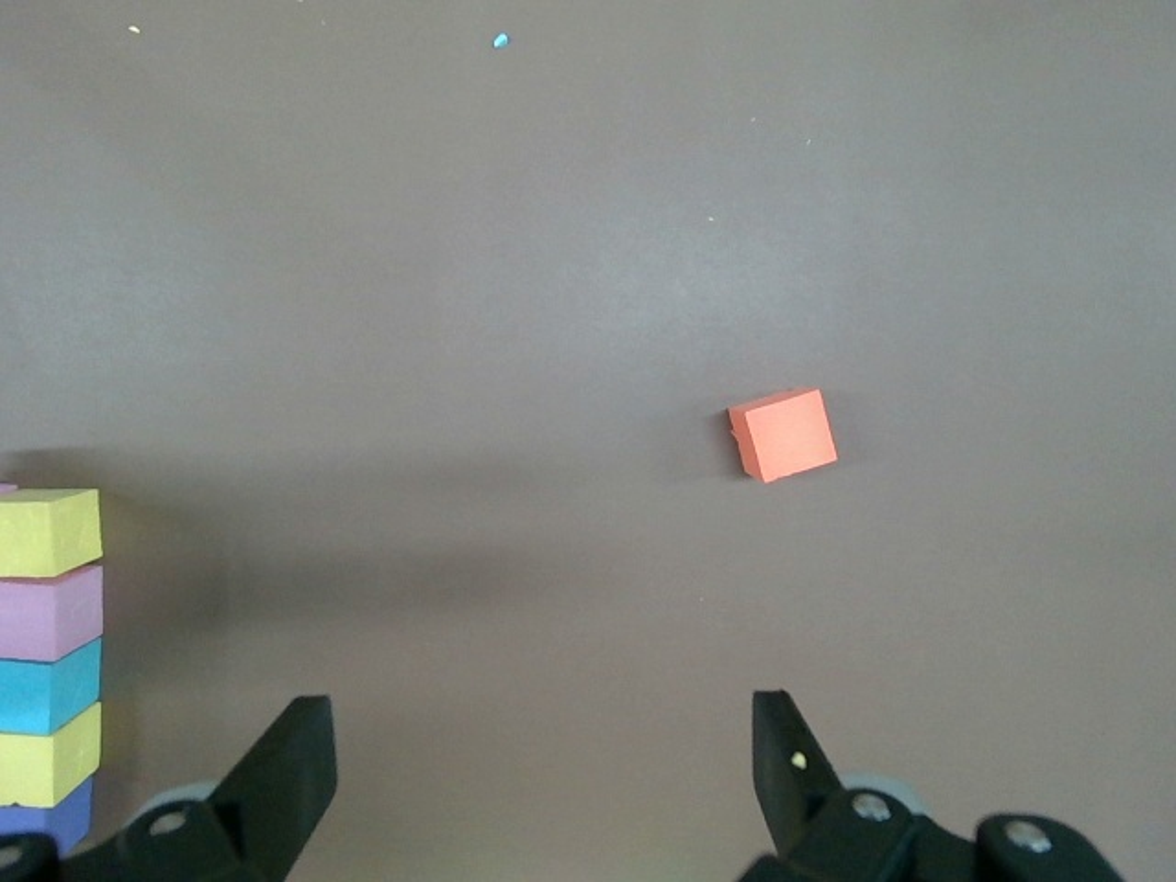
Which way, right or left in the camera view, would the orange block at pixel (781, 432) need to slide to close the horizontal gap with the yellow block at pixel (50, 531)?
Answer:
left
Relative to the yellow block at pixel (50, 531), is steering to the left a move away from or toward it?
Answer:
toward
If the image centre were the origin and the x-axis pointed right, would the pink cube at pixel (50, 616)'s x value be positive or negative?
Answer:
negative
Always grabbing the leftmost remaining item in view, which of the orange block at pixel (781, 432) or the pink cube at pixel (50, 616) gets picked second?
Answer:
the orange block
